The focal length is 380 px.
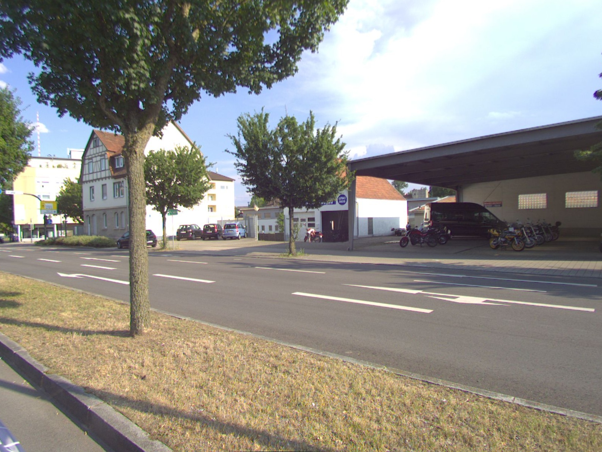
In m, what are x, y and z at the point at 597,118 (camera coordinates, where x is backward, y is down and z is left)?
(-14.69, -3.88, -11.02)

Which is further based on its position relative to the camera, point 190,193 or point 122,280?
point 190,193

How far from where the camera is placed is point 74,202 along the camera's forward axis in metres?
47.3

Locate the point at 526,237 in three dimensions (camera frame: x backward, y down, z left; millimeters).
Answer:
(-19824, 573, -11412)

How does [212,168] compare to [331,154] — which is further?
[212,168]

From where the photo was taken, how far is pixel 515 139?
53.0 feet

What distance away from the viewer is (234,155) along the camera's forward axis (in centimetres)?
1954

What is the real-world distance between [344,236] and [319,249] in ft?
48.0

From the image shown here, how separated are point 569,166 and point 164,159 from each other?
2634 cm

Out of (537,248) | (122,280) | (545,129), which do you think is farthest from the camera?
(537,248)

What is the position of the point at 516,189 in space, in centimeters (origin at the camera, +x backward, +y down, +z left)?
(-3363, -307, -1855)

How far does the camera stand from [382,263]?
1554cm

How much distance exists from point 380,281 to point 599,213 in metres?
28.5

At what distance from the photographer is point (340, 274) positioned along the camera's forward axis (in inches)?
467

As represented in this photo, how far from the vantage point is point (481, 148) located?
16950 millimetres

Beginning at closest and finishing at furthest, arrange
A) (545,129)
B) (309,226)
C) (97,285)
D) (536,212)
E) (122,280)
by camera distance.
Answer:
1. (97,285)
2. (122,280)
3. (545,129)
4. (536,212)
5. (309,226)

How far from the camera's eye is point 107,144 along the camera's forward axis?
38537 mm

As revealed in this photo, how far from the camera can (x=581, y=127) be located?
14.9m

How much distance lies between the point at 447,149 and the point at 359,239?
14.6 m

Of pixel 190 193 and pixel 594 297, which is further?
pixel 190 193

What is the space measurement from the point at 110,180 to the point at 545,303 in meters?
39.1

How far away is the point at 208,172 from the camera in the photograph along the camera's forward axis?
91.6 feet

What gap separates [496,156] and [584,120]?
554cm
